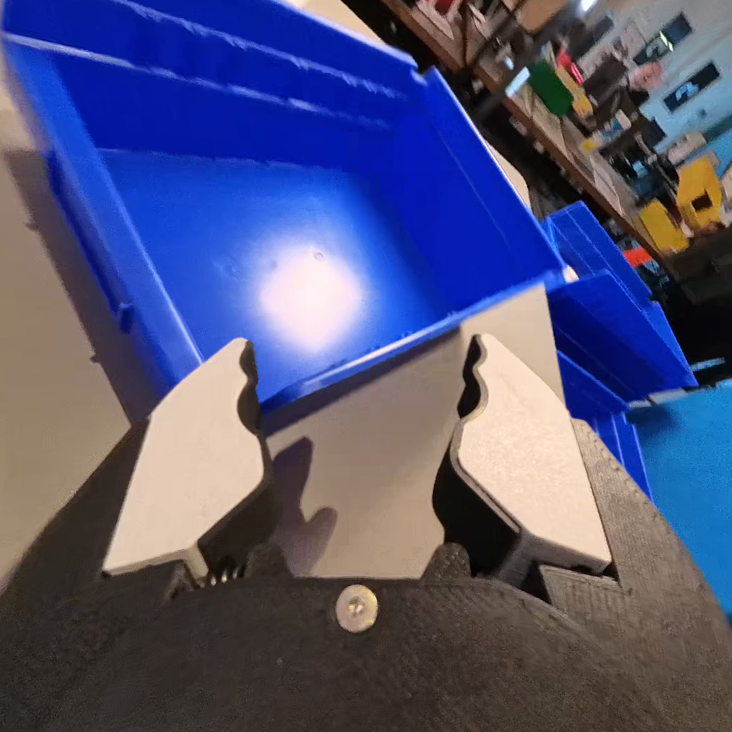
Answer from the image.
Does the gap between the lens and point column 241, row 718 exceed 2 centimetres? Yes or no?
yes
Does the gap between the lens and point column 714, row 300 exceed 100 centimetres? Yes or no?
yes
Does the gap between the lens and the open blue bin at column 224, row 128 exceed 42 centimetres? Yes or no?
no
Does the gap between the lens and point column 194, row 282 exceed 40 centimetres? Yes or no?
no
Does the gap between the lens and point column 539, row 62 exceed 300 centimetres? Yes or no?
no
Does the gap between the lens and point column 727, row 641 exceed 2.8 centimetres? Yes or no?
yes
